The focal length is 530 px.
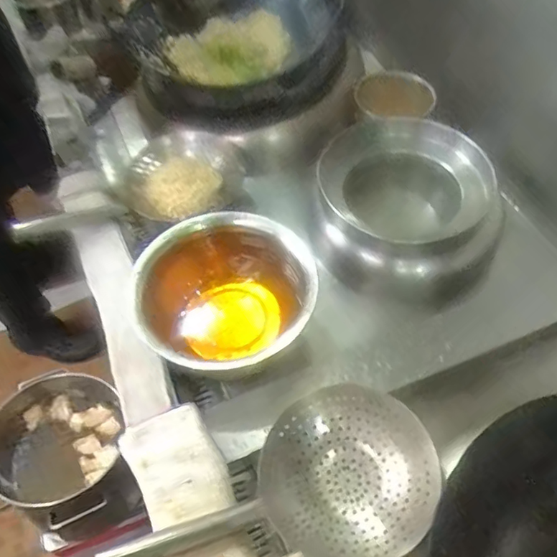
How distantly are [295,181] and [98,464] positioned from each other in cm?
76.6

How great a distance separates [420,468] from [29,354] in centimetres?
154.1

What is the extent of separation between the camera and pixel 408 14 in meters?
1.327

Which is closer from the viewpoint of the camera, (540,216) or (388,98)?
(540,216)

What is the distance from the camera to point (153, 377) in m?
0.856

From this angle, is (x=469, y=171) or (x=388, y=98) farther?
(x=388, y=98)

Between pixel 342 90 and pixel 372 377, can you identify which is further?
pixel 342 90

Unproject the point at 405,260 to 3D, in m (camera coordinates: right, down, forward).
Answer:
(0.233, -0.032, 0.976)

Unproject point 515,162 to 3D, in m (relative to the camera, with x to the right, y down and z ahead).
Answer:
(0.536, -0.263, 1.208)

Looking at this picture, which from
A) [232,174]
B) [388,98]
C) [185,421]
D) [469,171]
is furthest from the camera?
[388,98]

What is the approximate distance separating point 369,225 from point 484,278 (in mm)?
251

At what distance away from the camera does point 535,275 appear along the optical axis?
1.063 meters

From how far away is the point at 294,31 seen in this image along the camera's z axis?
1293 millimetres

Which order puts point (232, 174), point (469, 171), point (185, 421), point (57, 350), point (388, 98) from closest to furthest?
point (185, 421) < point (469, 171) < point (232, 174) < point (388, 98) < point (57, 350)

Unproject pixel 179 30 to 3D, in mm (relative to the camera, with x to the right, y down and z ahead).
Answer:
(-226, -564, 1223)

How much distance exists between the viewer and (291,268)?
90.9cm

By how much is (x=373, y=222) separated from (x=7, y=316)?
5.215ft

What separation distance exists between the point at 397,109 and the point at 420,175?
0.335 meters

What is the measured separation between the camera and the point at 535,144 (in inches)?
45.62

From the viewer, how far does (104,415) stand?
1.096 metres

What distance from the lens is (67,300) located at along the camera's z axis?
1.957m

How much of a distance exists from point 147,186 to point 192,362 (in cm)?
45.7

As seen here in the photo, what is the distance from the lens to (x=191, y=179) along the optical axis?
110.0cm
